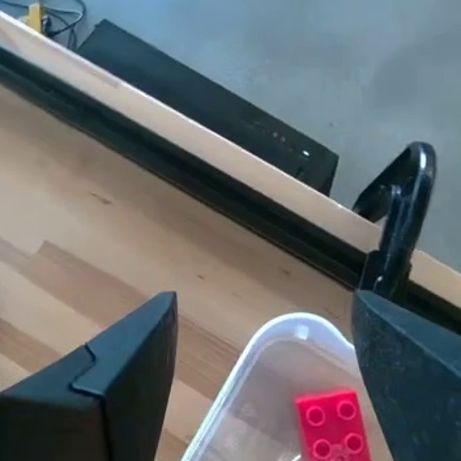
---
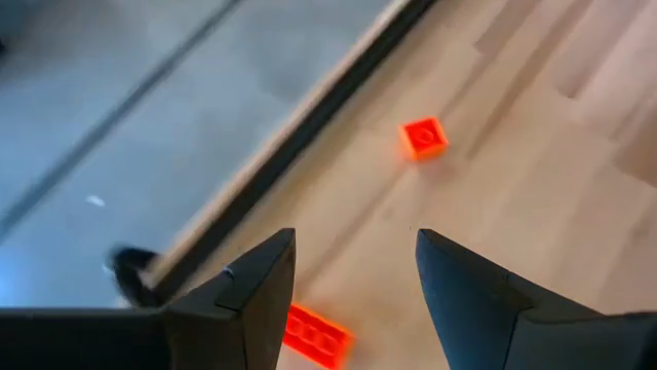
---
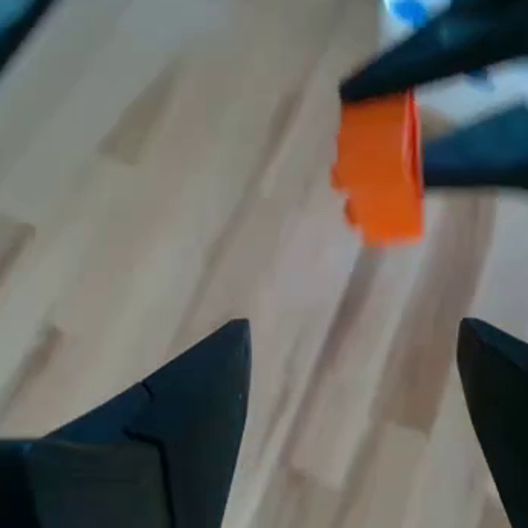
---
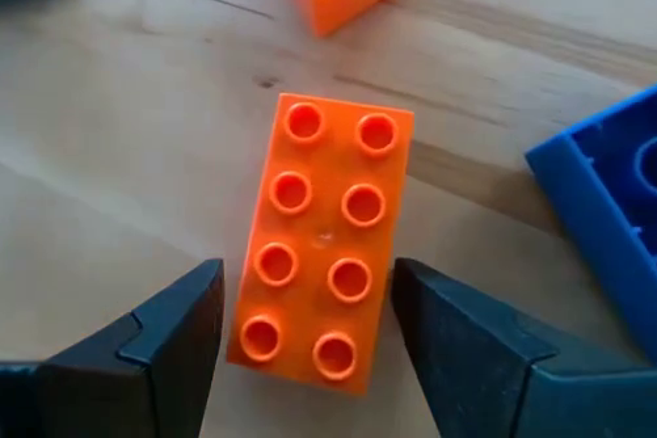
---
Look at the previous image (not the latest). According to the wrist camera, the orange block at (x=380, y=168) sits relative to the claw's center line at 29 mm up.
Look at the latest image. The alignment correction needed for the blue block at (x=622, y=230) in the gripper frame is 57 mm right and 22 mm up.
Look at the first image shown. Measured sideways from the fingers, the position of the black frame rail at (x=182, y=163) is 39 mm left.
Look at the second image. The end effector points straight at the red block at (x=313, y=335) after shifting 24 mm left and 147 mm down.
